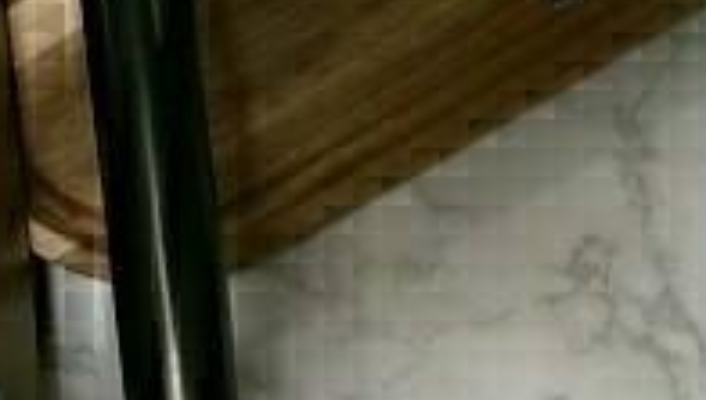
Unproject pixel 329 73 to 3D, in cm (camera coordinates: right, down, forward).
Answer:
(-0.6, -3.1, 27.5)

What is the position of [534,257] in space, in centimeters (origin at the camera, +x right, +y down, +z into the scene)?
(4.5, 1.4, 27.9)

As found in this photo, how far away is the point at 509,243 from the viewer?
0.280 meters

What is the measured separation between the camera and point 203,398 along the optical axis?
205mm

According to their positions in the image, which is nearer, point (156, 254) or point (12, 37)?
point (156, 254)

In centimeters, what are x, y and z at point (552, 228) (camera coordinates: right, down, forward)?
(5.0, 0.7, 27.9)

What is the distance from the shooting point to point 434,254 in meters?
0.282

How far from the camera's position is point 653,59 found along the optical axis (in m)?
0.278

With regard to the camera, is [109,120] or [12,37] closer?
[109,120]

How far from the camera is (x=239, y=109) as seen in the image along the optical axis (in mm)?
277

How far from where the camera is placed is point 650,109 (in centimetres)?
27.8

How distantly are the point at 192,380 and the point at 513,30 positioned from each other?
121 millimetres

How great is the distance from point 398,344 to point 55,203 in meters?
0.093

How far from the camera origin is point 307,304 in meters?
0.285

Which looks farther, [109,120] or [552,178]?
[552,178]

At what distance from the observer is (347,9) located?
0.275m

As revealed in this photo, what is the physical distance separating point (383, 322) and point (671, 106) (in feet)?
0.295

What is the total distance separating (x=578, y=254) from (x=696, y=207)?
3.1 cm

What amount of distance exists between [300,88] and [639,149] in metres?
0.086

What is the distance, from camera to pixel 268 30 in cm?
27.7
